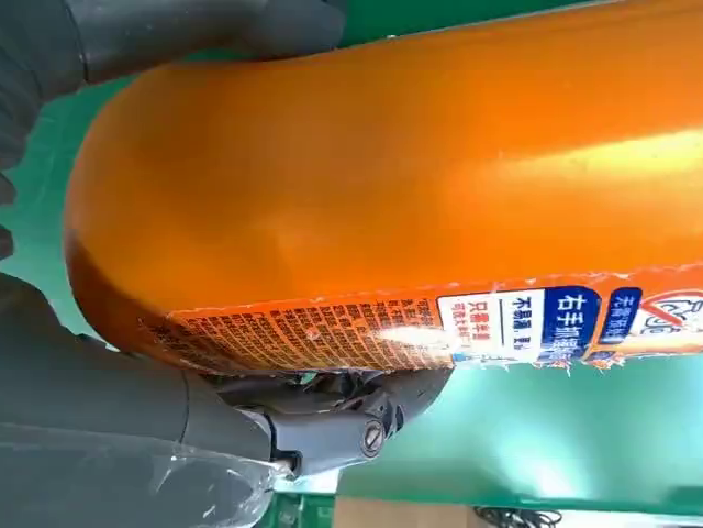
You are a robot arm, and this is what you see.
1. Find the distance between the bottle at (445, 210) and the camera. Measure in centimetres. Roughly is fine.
The distance from the camera to the bottle at (445, 210) is 8 cm.
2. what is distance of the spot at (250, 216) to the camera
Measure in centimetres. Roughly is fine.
The estimated depth of the spot at (250, 216) from the camera is 9 cm.
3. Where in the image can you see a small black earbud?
I can't find the small black earbud in this picture.
